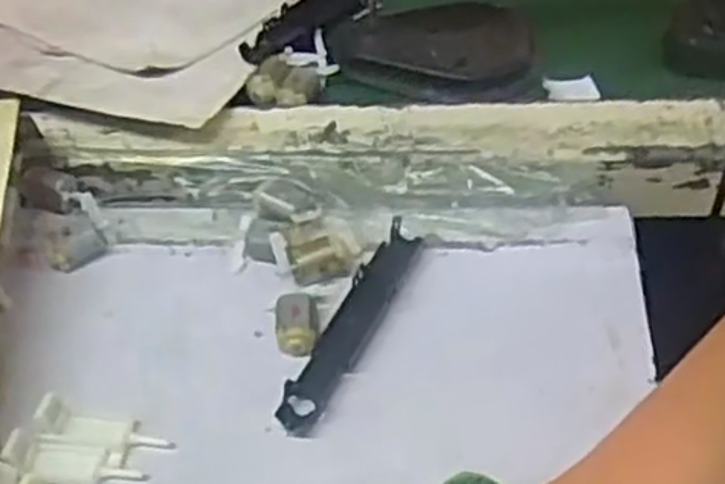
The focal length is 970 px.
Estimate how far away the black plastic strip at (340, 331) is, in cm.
45.8
